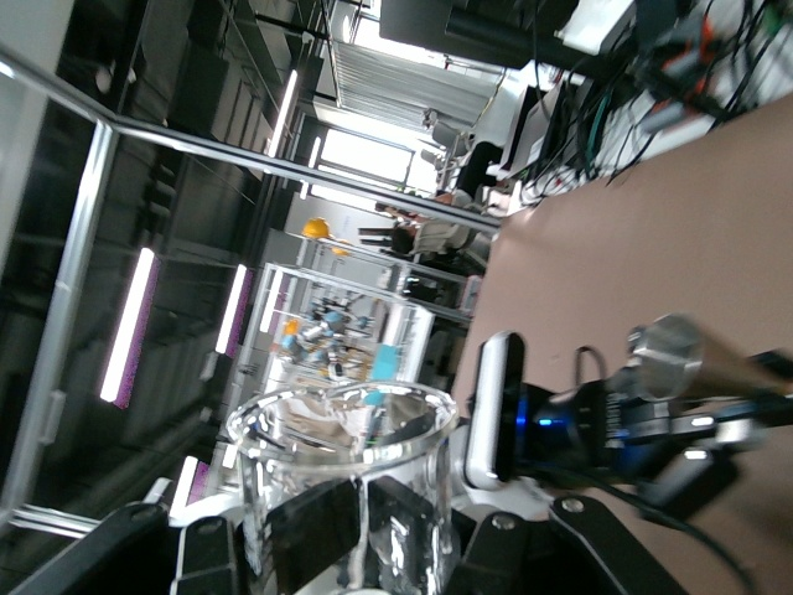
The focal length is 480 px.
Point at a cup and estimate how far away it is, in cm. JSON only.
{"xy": [345, 480], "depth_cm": 10.3}
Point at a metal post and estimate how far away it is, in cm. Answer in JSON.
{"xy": [26, 458], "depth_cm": 136.4}
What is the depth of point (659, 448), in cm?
27.1
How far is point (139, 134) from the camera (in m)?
1.327
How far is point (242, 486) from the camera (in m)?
0.113
